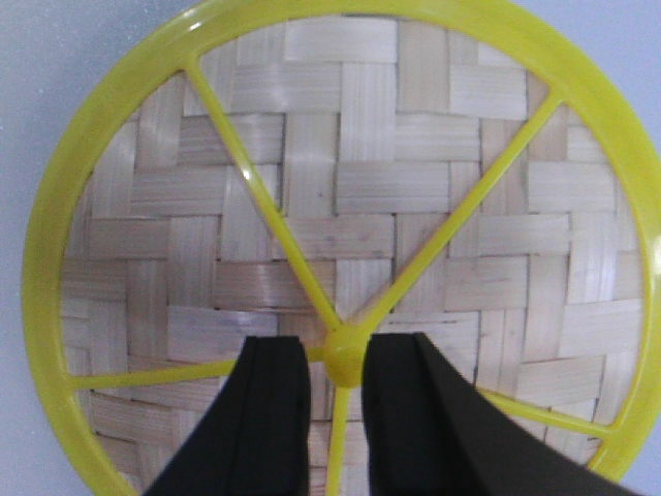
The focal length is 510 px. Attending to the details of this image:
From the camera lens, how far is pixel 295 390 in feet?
0.291

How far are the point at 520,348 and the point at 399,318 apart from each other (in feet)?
0.130

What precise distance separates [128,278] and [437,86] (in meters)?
0.105

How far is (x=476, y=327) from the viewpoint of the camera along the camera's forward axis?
0.502 feet

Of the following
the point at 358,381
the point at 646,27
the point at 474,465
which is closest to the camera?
the point at 474,465

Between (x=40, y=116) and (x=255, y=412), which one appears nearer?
(x=255, y=412)

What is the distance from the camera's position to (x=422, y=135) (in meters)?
0.146

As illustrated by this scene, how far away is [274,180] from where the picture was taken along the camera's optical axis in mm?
141

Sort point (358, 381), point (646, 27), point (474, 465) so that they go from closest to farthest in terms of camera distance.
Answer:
point (474, 465) → point (358, 381) → point (646, 27)

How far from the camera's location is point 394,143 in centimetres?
14.5

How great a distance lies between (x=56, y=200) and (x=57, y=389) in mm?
60

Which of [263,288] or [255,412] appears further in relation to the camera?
[263,288]

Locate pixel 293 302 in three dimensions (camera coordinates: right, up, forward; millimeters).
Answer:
(-10, -19, 144)

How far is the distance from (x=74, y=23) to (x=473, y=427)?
0.572 ft

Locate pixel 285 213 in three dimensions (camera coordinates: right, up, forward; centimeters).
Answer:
(-1.2, 0.6, 14.1)

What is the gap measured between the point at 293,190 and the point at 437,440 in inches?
3.19

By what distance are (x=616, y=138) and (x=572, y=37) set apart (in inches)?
1.66

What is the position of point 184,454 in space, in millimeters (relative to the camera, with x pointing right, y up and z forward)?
(-21, -31, 74)

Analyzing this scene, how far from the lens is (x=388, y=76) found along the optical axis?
0.146 metres

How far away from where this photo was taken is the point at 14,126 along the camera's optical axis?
0.586ft

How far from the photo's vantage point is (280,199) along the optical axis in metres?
0.141

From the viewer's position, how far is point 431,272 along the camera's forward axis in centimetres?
14.9

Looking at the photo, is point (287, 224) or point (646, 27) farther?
point (646, 27)
